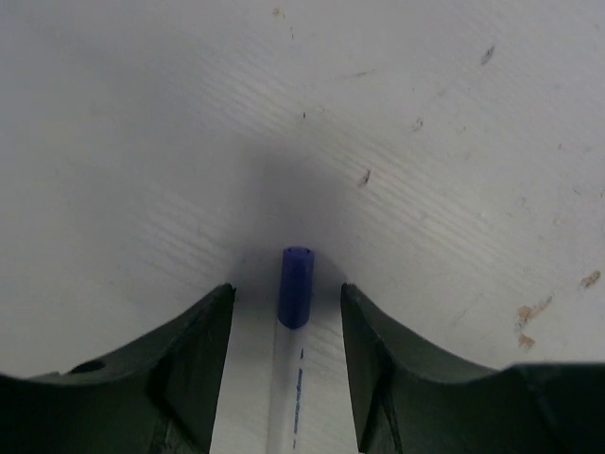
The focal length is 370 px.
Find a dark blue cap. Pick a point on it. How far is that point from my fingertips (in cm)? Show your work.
Where the fingertips would meet: pixel (288, 291), depth ≈ 14.8 cm
Dark blue cap: pixel (295, 284), depth ≈ 14.5 cm
Forward = object depth − fingertip depth = 14.5 − 14.8 = -0.3 cm
Right of the fingertips ≈ 0.3 cm
Down from the fingertips ≈ -0.3 cm
Straight-line distance = √(forward² + right² + down²) = √((-0.3)² + 0.3² + (-0.3)²) = 0.5 cm
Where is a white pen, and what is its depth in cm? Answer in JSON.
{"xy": [287, 388], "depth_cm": 16.2}
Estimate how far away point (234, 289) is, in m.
0.15
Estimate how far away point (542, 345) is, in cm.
15.9
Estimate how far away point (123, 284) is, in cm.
14.9
